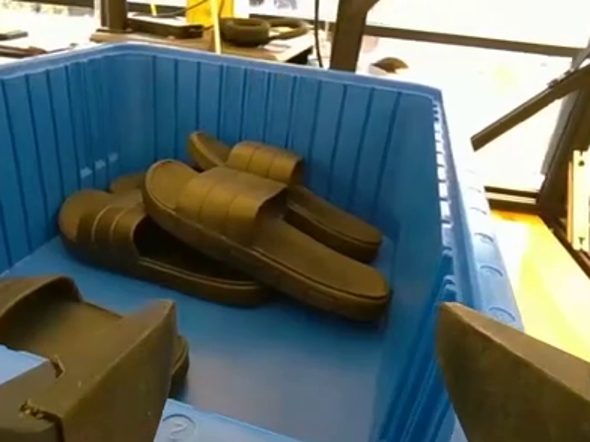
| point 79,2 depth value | 350 cm |
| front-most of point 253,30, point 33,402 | point 33,402 |
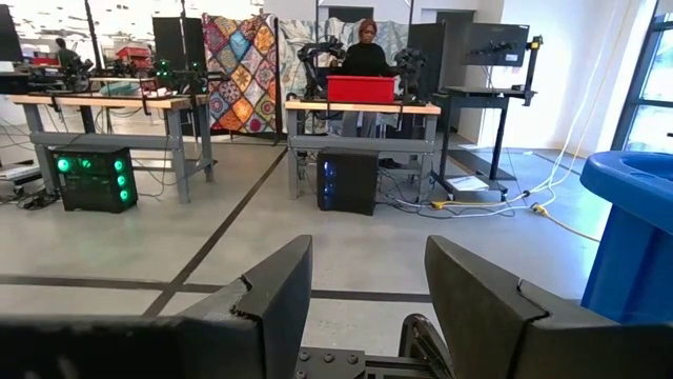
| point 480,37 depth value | 282 cm |
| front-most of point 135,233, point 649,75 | point 135,233 |
